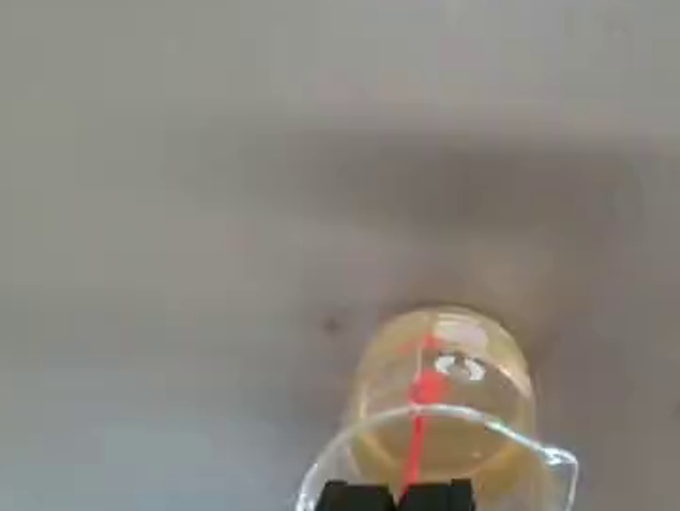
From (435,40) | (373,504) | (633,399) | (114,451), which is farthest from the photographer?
(114,451)

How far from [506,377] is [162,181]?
0.489 ft

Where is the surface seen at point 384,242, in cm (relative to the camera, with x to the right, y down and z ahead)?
(1.8, -0.5, 28.3)

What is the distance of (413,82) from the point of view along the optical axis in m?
0.265

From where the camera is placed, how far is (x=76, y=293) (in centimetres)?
31.3

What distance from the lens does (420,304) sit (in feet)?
0.944

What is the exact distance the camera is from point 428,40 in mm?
260

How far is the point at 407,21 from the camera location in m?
0.259

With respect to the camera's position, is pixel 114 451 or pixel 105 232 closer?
pixel 105 232

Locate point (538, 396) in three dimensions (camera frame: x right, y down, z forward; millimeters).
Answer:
(81, 57, 290)

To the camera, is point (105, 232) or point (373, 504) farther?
point (105, 232)

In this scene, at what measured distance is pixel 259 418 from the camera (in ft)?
1.033

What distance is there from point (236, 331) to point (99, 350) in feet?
0.194

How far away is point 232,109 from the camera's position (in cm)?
28.0

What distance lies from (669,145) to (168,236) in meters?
0.193

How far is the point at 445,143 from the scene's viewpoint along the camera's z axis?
0.882 ft

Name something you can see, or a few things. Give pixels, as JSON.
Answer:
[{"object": "measuring cup", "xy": [435, 439]}]

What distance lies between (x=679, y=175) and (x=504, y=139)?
0.215 feet
